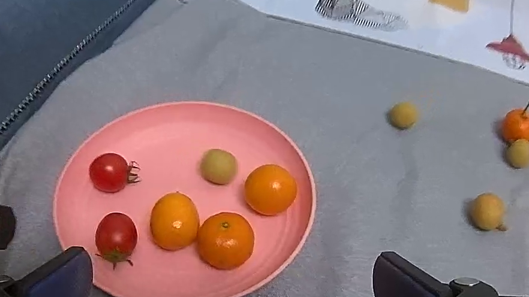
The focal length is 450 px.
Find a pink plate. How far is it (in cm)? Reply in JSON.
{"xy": [169, 138], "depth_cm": 39.1}
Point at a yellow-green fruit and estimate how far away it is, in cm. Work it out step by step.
Pixel: (219, 167)
Edge pixels: (201, 160), (236, 173)
Size in the image = √((236 - 201)² + (173 - 160)²) = 37 px
Real size ≈ 2.9 cm
Depth = focal length · real size / size in the image = 450 · 2.9 / 37 = 35.3 cm
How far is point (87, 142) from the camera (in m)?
0.36
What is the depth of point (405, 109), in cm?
41.2
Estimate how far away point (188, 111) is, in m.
0.40
